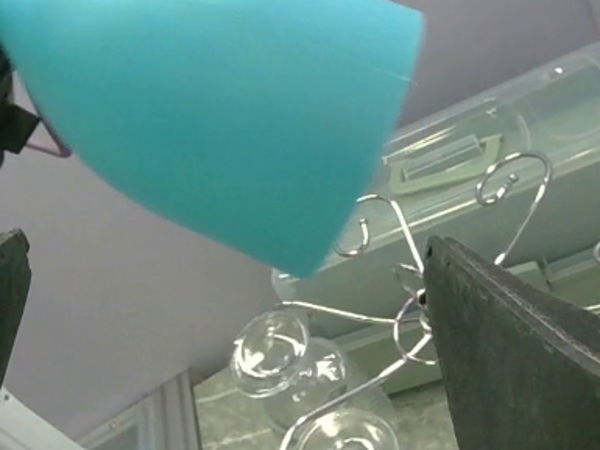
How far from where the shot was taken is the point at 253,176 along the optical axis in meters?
0.158

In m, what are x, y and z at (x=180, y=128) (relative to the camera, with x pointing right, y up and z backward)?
(-0.028, 0.022, -0.154)

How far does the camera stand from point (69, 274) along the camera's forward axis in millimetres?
895

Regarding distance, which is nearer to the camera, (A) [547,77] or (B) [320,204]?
(B) [320,204]

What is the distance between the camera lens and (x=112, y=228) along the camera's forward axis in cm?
87.6

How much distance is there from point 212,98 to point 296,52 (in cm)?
2.2

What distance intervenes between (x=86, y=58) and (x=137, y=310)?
82.5 centimetres

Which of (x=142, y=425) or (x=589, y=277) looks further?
(x=142, y=425)

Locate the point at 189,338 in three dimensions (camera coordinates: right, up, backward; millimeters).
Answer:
(-162, -162, -984)

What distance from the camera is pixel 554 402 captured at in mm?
91

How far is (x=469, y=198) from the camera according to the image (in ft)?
2.120

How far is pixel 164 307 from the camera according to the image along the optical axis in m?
0.951

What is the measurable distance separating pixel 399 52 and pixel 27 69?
0.305ft

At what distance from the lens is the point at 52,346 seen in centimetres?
94.3

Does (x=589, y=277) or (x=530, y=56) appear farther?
(x=530, y=56)

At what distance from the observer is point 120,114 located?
0.156 metres

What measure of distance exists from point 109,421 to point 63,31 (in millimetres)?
948

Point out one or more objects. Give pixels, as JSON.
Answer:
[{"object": "teal wine glass", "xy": [200, 89]}]
